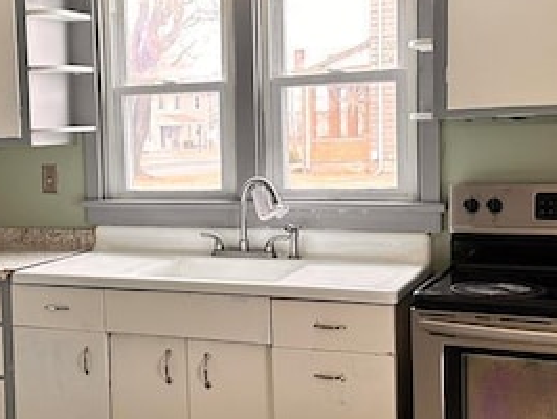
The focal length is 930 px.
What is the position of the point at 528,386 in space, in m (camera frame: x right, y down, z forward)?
(0.66, 0.47, 2.59)

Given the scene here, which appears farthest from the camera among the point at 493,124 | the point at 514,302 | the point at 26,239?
the point at 26,239

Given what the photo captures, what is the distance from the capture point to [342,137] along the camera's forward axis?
339cm

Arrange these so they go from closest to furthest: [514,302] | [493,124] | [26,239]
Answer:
[514,302], [493,124], [26,239]

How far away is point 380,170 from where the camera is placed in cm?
334

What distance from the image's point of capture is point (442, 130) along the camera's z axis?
3.15 meters

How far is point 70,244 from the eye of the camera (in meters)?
3.67

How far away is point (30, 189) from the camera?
374cm

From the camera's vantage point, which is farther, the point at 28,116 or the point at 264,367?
the point at 28,116

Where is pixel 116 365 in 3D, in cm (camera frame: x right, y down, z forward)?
(-54, 51, 303)

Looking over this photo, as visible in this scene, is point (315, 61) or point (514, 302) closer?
point (514, 302)

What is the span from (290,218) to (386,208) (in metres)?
0.36

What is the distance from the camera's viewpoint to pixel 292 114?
11.3 ft

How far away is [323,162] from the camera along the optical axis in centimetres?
342

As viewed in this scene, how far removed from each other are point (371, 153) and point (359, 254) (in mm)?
366

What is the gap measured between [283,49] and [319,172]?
47 centimetres

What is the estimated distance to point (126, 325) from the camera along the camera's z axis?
299 centimetres

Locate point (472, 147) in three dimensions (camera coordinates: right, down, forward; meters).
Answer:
(0.62, -0.20, 3.12)

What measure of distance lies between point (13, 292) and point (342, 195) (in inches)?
47.6

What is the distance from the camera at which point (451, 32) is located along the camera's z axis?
2890 millimetres

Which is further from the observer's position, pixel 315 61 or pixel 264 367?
pixel 315 61

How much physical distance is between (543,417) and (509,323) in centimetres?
27

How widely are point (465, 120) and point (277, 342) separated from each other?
37.4 inches
